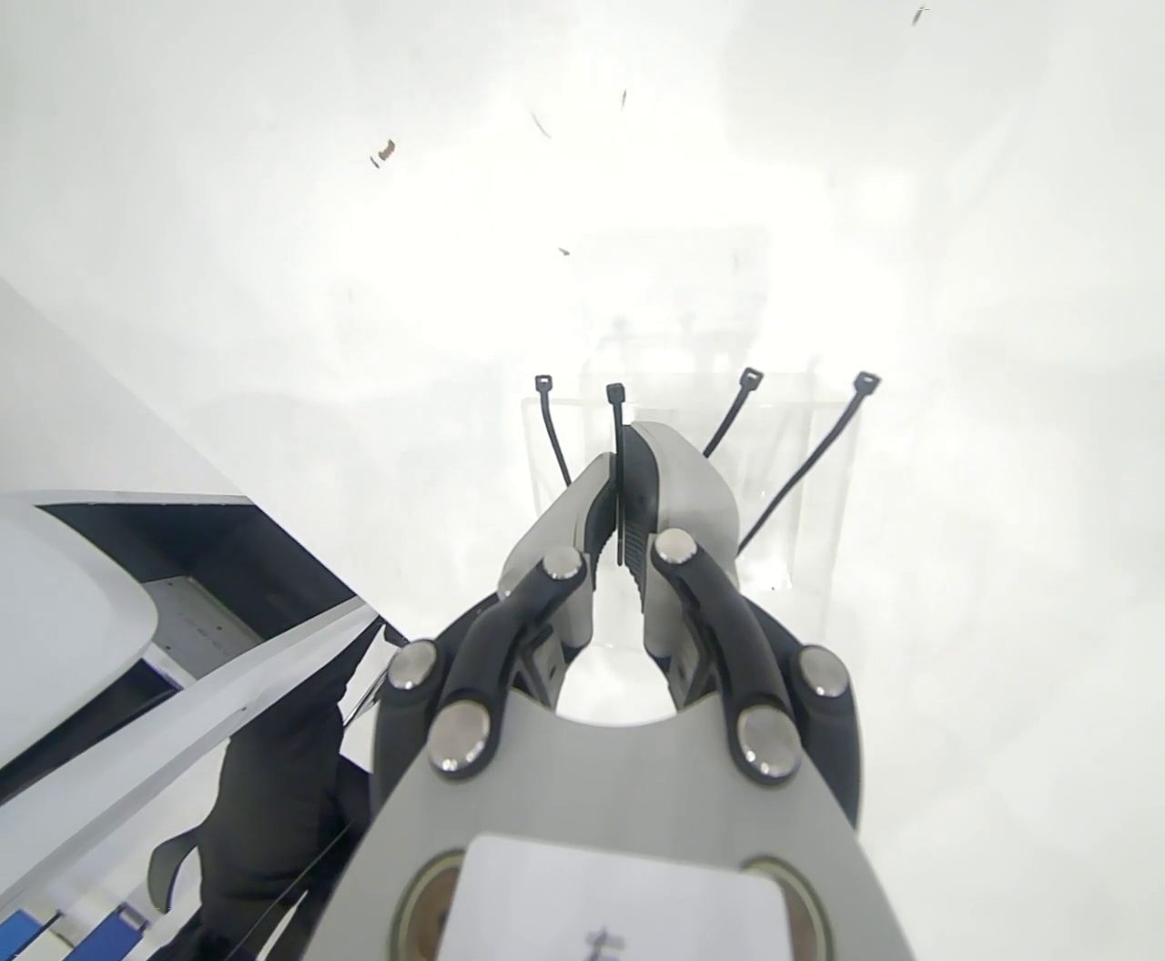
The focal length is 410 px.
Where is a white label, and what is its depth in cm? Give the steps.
Location: (528, 899)
Opposite edges: (454, 897), (783, 897)
Apparent size = 783 - 454 = 329 px
Real size ≈ 3.4 cm
Distance = focal length · real size / apparent size = 410 · 3.4 / 329 = 4.2 cm
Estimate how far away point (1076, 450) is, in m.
0.126
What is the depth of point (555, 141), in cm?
13.2
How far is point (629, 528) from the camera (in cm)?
11.9
